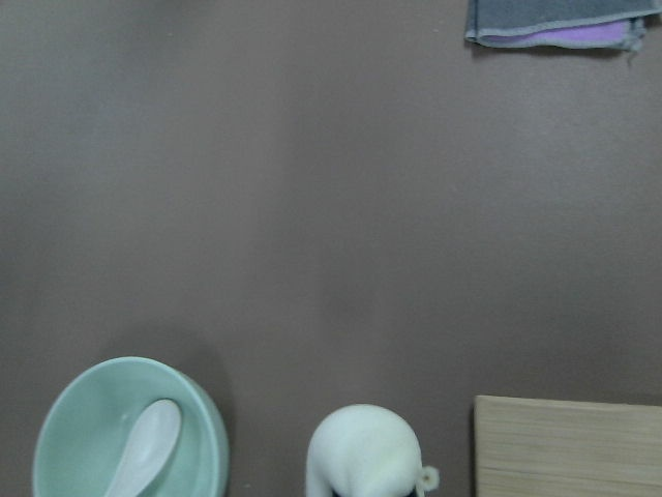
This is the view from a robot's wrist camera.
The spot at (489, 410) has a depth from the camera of 295 mm.
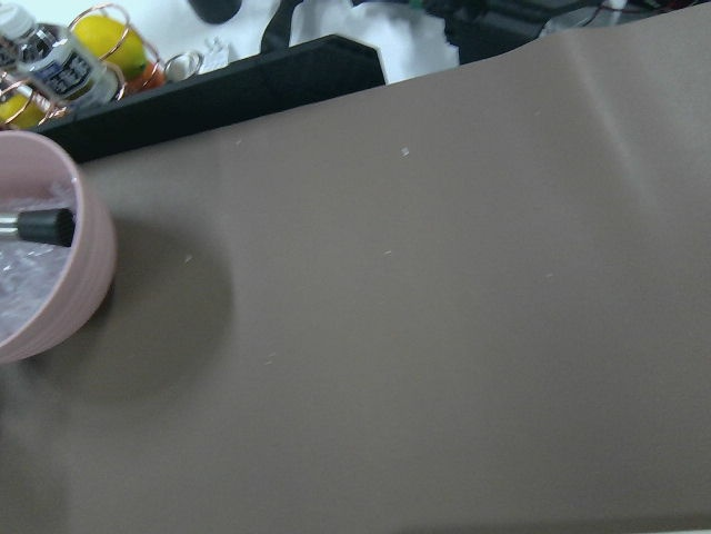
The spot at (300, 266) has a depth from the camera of 434 mm.
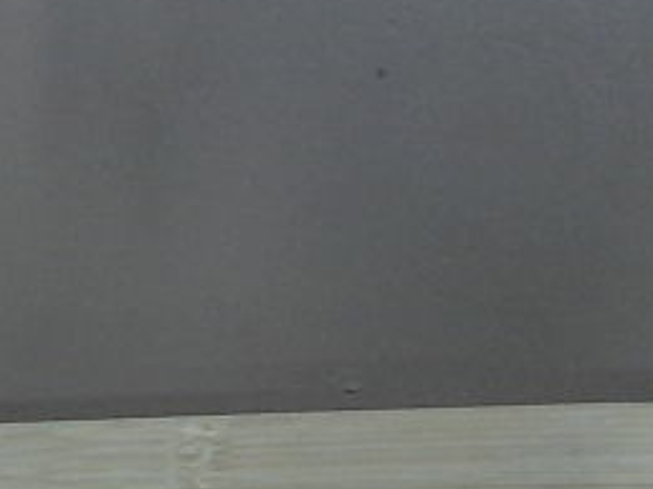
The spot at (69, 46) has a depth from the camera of 372 mm.
